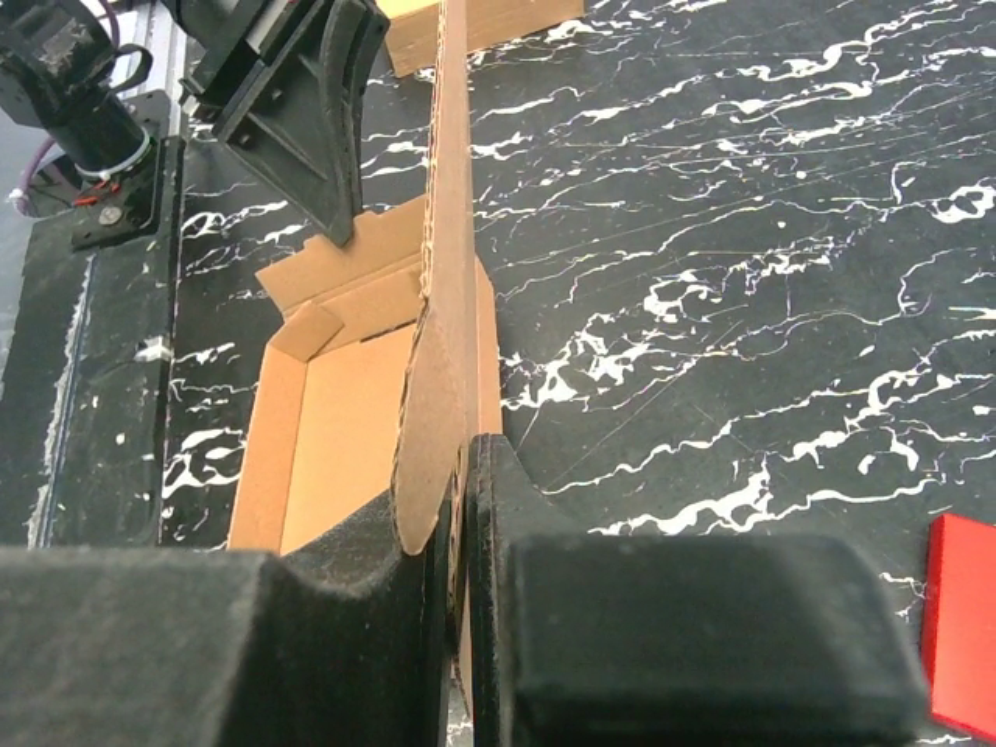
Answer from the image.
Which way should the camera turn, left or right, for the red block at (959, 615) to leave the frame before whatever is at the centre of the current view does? left
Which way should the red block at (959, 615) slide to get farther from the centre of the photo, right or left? right
